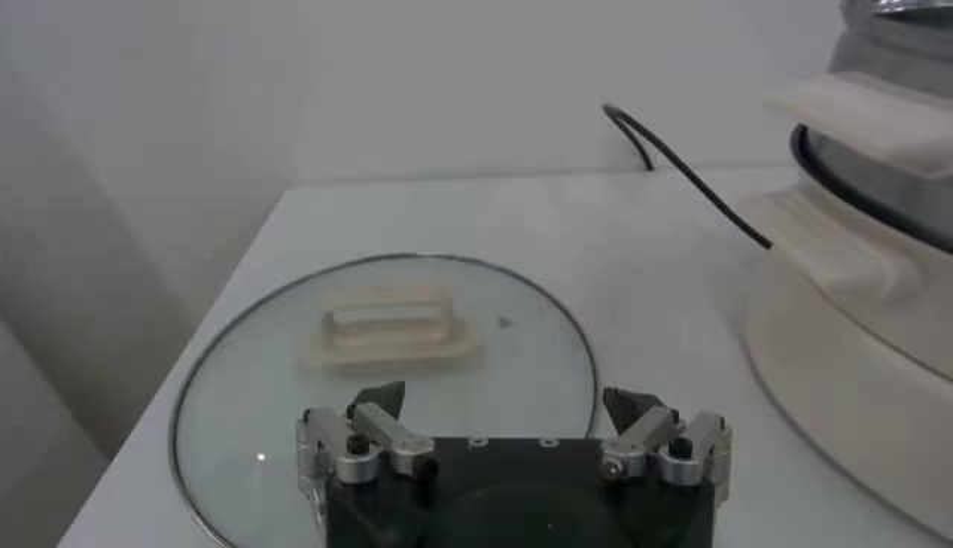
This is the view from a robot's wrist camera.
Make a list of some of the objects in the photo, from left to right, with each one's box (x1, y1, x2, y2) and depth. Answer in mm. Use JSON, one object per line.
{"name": "glass pot lid", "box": [170, 255, 599, 548], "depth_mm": 343}
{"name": "black power cord", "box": [603, 103, 773, 249], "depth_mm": 504}
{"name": "white electric cooker", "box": [743, 1, 953, 541], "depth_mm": 243}

